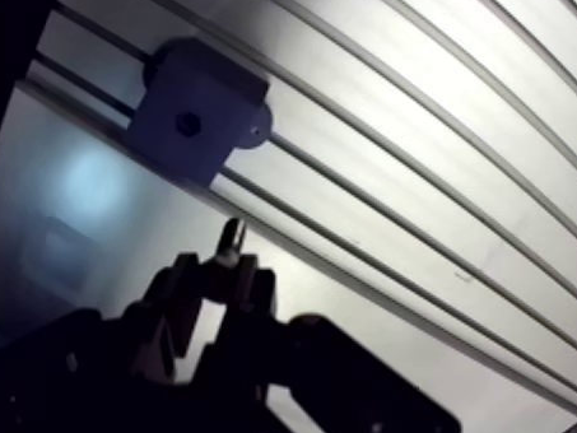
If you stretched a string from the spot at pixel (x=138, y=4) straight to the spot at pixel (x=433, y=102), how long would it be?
259 mm
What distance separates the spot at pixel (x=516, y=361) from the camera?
521 mm
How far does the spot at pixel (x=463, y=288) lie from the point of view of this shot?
470 mm
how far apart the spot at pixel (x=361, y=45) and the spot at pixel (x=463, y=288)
262 mm
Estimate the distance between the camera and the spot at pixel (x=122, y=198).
430 mm
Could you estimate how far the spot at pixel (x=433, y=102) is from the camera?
392 mm
